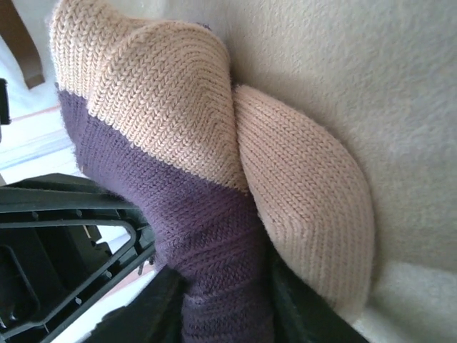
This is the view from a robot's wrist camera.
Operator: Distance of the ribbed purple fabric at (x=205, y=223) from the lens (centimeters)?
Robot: About 6.9 cm
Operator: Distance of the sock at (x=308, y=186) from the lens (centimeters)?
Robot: About 6.0 cm
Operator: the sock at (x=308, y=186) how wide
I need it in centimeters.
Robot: About 2.4 cm
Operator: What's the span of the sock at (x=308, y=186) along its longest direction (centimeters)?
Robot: About 5.9 cm
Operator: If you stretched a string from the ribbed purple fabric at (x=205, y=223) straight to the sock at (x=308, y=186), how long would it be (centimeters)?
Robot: About 2.6 cm
